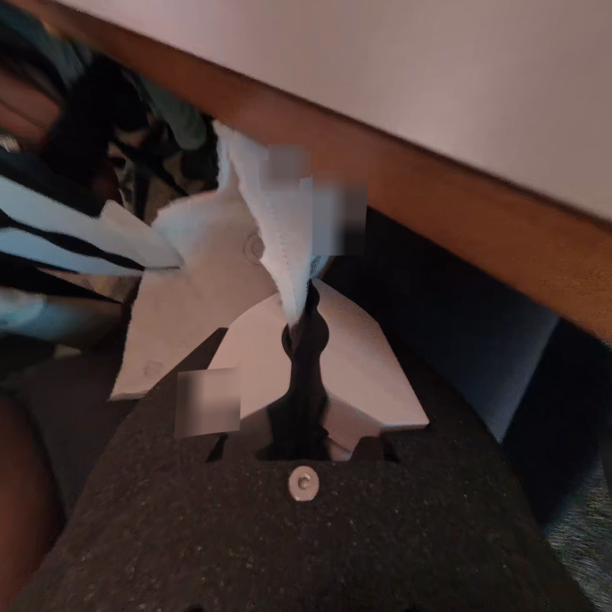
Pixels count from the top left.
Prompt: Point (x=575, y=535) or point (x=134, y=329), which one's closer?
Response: Point (x=134, y=329).

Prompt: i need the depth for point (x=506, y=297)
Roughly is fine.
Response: 13 centimetres.

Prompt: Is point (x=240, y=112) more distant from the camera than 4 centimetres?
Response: Yes.

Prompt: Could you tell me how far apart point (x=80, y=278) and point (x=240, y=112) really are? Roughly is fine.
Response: 66 centimetres.

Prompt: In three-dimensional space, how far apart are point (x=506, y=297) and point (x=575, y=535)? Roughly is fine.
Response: 73 centimetres.

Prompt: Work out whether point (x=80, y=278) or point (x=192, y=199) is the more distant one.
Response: Point (x=80, y=278).

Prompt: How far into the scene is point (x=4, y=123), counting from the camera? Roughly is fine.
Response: 12 centimetres.

